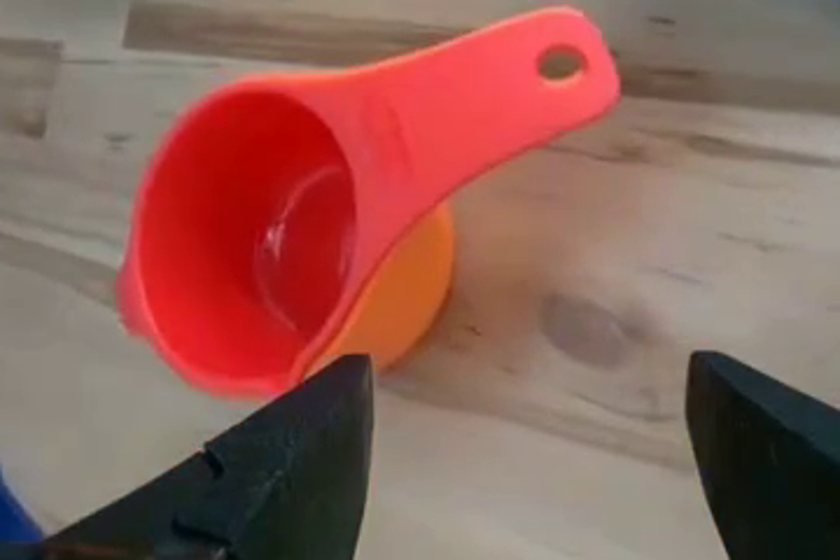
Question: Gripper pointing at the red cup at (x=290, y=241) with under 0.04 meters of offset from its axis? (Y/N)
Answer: N.

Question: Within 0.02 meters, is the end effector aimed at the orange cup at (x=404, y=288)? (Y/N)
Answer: N.

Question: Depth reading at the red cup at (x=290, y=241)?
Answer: Approximately 0.237 meters.

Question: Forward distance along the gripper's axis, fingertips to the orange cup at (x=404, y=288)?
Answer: Approximately 0.091 meters.

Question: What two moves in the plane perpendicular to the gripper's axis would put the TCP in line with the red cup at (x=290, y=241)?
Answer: Left by 0.066 meters and down by 0.024 meters.

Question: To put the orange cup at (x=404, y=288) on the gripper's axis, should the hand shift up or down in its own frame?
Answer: Down.

